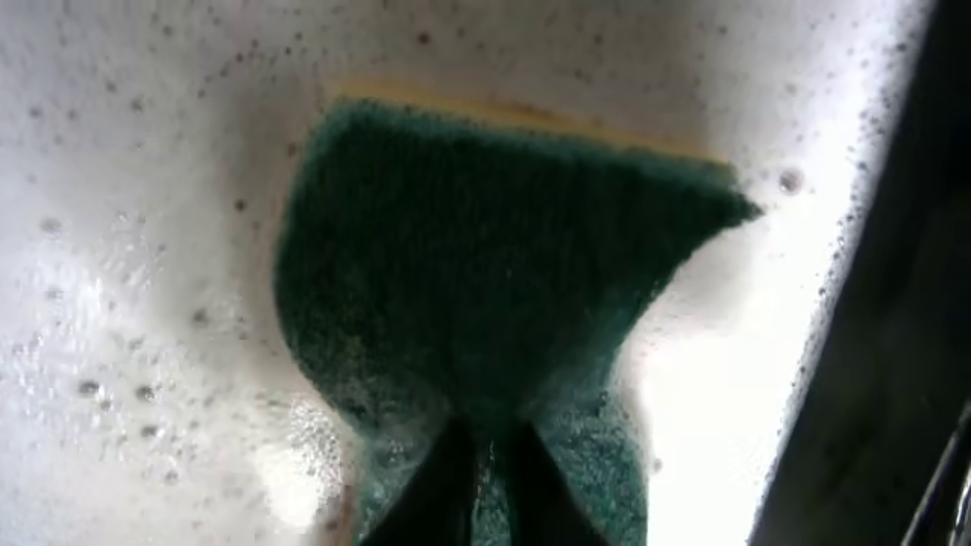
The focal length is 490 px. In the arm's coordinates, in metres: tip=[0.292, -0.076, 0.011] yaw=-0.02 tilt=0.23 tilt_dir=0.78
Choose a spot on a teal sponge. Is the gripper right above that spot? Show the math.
Teal sponge: pixel (486, 273)
Spot straight below the gripper: (483, 447)
Gap right in the picture ≈ 0.001 m
Gap up in the picture ≈ 0.034 m
Picture right, in the arm's axes = (cos(yaw), sin(yaw)) = (cos(-0.02), sin(-0.02)) = (1.000, -0.020)
Picture up, in the arm's axes = (-sin(yaw), cos(yaw)) = (0.020, 1.000)
Move = gap right × picture right + gap up × picture up = 0.001 × (1.000, -0.020) + 0.034 × (0.020, 1.000) = (0.002, 0.034) m
Target = tip + move = (0.292, -0.076) + (0.002, 0.034) = (0.294, -0.042) m
Length of the move = √(0.002² + 0.034²) = 0.034 m
Lined up (within 0.02 m)? 0.034 ≥ 0.02, so no
